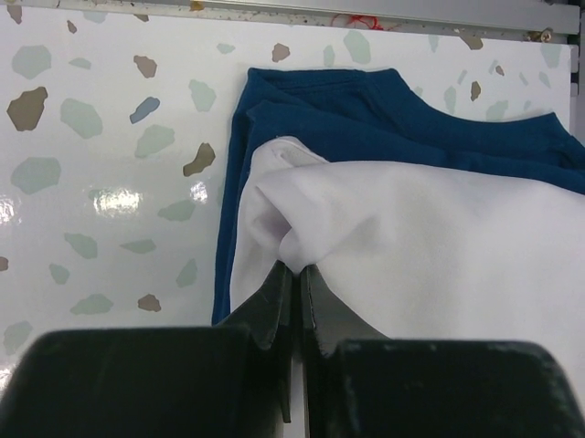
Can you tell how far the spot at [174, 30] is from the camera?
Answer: about 16.8 centimeters
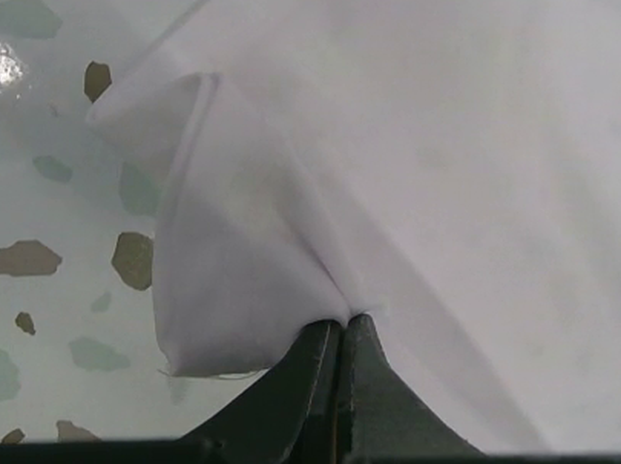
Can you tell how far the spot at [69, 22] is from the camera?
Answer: about 17.7 centimeters
